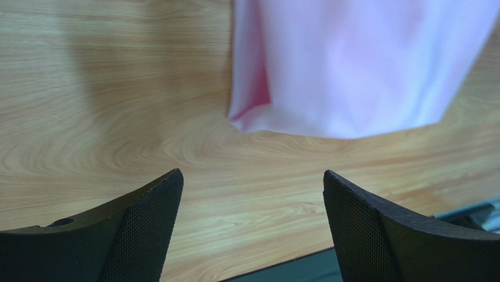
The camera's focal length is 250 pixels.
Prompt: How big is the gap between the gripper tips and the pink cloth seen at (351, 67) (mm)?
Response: 92 millimeters

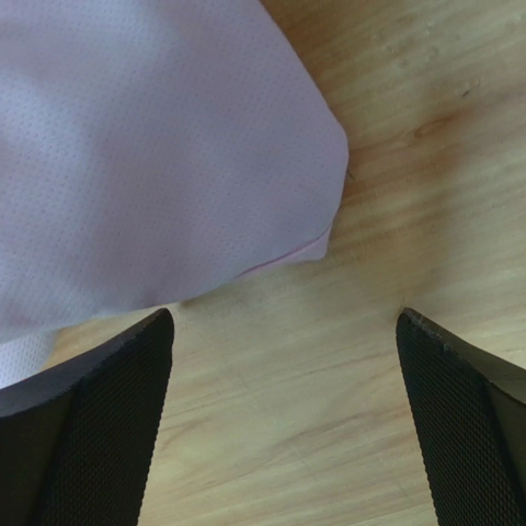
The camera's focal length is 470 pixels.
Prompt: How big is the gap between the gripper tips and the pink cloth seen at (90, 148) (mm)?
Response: 77 millimeters

